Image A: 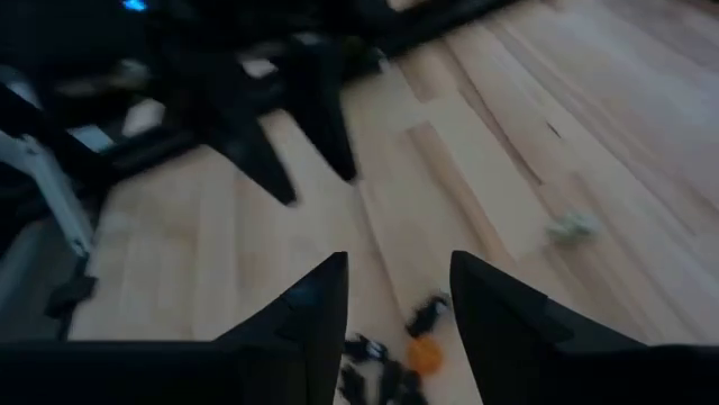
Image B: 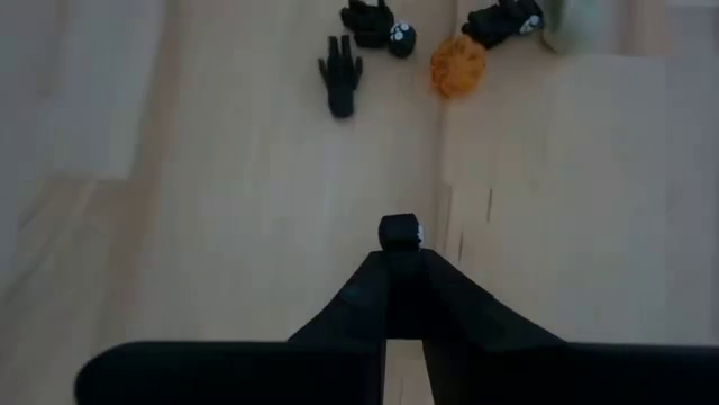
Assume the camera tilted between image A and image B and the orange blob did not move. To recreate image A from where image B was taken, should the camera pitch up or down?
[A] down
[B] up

B

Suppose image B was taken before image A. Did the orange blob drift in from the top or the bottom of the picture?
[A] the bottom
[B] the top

B

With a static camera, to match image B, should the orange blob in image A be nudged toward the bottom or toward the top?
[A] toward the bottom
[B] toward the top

B

